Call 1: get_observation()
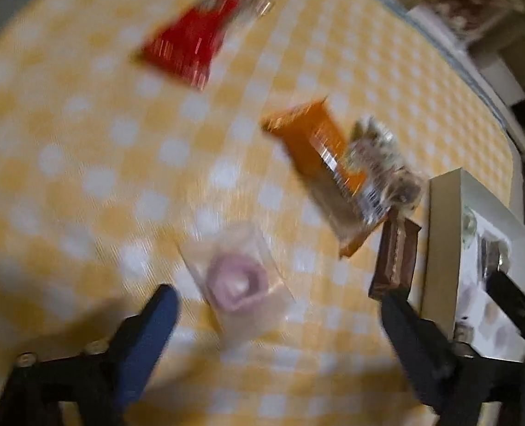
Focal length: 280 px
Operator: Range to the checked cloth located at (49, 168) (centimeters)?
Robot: 18.0 cm
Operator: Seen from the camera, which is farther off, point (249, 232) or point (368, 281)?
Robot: point (368, 281)
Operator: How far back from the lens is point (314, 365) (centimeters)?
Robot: 25.8 cm
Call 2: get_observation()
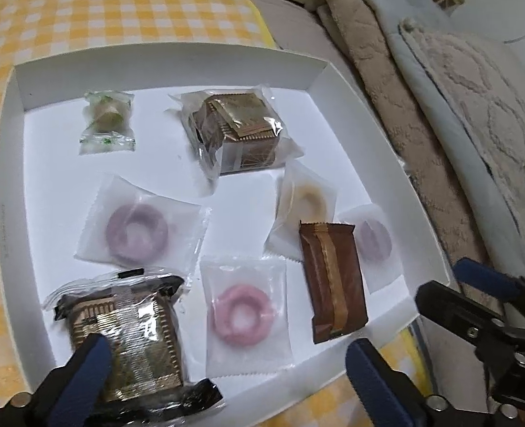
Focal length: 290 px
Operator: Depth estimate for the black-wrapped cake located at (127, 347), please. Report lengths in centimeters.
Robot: 12.8 cm
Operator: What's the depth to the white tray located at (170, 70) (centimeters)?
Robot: 22.5 cm
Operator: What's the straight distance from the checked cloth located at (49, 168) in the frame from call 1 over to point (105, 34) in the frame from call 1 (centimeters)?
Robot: 13.2 cm
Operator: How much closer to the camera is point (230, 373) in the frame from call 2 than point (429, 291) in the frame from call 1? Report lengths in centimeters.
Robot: 12.9 cm
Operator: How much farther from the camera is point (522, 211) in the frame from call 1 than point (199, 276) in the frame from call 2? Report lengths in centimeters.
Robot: 32.0 cm
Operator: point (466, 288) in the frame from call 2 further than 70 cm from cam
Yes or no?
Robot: no
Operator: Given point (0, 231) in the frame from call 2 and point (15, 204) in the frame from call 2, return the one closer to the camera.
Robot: point (0, 231) in the frame from call 2
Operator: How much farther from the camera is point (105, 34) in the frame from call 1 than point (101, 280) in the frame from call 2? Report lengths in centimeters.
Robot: 5.0 cm
